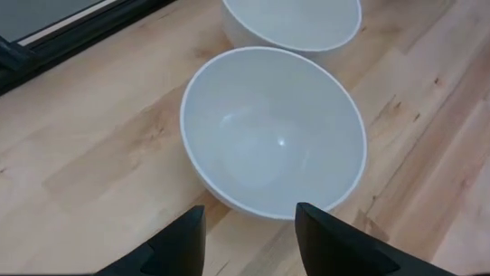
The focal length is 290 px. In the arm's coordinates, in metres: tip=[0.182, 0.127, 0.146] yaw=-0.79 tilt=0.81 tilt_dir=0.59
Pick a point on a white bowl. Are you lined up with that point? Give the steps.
White bowl: at (303, 26)
Spot straight below the gripper: (200, 266)
Offset right in the picture ≈ 0.122 m
Offset up in the picture ≈ 0.293 m
Picture right, in the arm's axes = (cos(yaw), sin(yaw)) = (cos(-0.79), sin(-0.79)) = (0.704, -0.710)
Picture up, in the arm's axes = (-sin(yaw), cos(yaw)) = (0.710, 0.704)
Move = offset right × picture right + offset up × picture up = 0.122 × (0.704, -0.710) + 0.293 × (0.710, 0.704) = (0.294, 0.120) m
Target = tip + move = (0.182, 0.127) + (0.294, 0.120) = (0.476, 0.247) m
Distance to move = √(0.294² + 0.120²) = 0.318 m
Lined up (within 0.02 m)? 0.318 ≥ 0.02, so no
